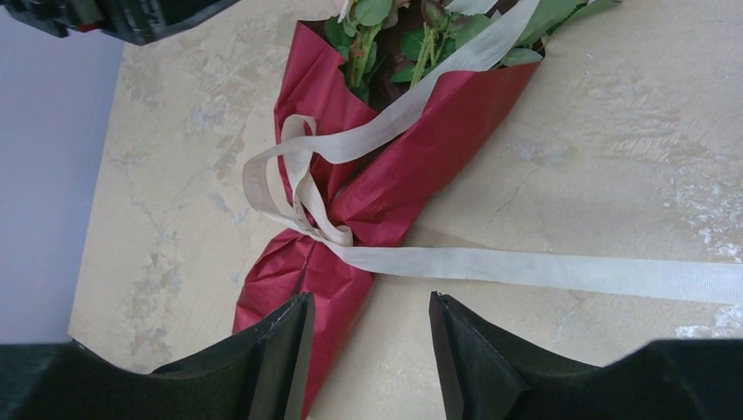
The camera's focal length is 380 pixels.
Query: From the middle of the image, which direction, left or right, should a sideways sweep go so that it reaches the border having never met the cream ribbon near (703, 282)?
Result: left
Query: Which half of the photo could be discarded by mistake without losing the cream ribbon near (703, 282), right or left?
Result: left
